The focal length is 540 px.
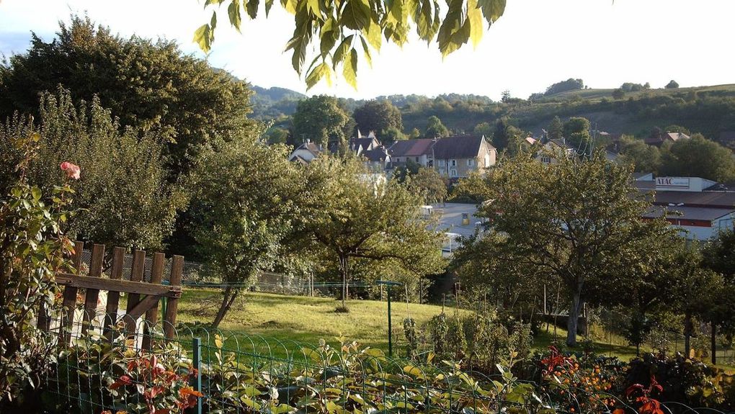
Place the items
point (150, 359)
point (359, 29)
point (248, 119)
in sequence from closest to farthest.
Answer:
point (359, 29), point (150, 359), point (248, 119)

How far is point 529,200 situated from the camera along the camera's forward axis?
49.7 ft

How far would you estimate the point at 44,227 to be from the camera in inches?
145

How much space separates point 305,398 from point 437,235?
1722 centimetres

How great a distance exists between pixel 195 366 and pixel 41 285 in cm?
129

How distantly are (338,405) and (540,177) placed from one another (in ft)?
46.6

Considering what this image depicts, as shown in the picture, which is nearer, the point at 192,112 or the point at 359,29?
the point at 359,29

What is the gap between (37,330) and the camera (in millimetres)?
3727

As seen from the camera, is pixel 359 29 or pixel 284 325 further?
pixel 284 325

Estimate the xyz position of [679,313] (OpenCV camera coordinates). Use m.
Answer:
(10.00, 3.41, 17.23)

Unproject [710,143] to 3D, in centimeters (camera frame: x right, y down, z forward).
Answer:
(3374, -623, 5291)

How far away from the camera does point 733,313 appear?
13336 mm

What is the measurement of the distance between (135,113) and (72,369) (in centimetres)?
1836

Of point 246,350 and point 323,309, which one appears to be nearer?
point 246,350

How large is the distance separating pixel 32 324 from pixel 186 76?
19.6 meters

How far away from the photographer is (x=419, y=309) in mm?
17141

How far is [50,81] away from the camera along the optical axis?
19703mm

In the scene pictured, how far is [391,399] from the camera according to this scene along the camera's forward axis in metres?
3.03

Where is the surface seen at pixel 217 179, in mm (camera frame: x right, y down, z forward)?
(-3949, -723, 14219)

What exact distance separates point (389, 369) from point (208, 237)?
7175 millimetres

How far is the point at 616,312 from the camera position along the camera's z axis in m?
17.4

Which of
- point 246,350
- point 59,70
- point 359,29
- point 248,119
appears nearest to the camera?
point 359,29

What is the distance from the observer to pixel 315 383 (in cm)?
327
